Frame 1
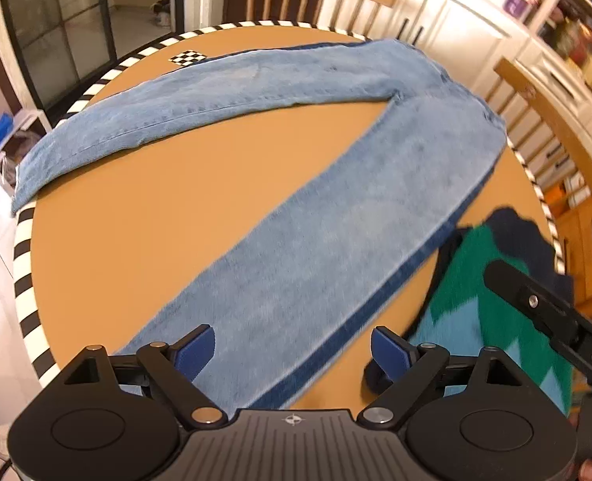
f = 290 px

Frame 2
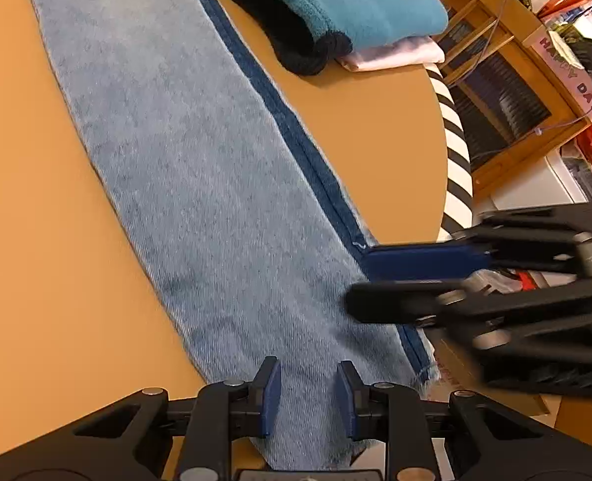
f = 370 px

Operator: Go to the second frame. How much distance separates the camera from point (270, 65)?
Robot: 9.9 inches
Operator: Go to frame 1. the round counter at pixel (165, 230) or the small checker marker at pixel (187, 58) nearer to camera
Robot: the round counter
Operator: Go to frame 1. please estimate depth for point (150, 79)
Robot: 13.4 inches
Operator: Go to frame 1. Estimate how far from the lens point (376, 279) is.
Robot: 10.5 inches
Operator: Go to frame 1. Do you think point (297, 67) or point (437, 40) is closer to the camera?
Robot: point (297, 67)
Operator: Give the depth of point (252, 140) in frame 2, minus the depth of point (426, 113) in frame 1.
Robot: -7.3 inches
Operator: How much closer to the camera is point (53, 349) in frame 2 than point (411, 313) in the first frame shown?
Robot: 5.8 inches
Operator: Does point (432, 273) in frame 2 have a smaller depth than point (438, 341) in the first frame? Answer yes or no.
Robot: yes
